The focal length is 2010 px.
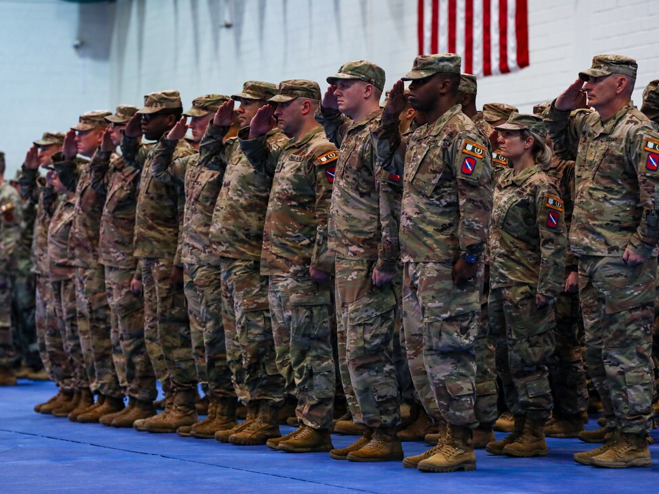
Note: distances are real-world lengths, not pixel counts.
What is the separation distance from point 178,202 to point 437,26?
23.8 ft

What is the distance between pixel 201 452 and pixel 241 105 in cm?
236

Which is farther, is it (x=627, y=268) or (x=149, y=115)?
(x=149, y=115)

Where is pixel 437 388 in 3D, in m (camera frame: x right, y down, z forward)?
(0.45, 0.59, 8.38)

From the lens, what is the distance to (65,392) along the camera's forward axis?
14315mm

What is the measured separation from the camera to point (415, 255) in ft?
28.0

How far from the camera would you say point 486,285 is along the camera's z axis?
10.6 m

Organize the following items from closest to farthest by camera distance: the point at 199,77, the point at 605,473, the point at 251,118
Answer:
1. the point at 605,473
2. the point at 251,118
3. the point at 199,77

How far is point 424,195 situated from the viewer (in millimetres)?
8569

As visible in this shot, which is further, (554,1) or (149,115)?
(554,1)

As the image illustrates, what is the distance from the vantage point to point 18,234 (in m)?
18.9

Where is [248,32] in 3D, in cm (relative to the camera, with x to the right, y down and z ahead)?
(-98, -260, 2432)

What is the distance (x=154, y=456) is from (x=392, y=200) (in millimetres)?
1804

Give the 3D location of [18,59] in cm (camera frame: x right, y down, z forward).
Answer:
(-434, -262, 2808)

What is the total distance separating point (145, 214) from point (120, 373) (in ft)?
3.62

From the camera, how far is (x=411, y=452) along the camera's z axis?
32.4ft

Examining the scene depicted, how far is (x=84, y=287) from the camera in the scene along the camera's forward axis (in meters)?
13.3

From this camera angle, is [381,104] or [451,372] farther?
[381,104]

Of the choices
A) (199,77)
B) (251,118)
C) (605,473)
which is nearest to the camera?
(605,473)

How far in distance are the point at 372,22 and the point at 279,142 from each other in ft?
33.6

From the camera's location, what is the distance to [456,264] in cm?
832

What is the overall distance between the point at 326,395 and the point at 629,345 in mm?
1706

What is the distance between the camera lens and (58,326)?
47.5 feet
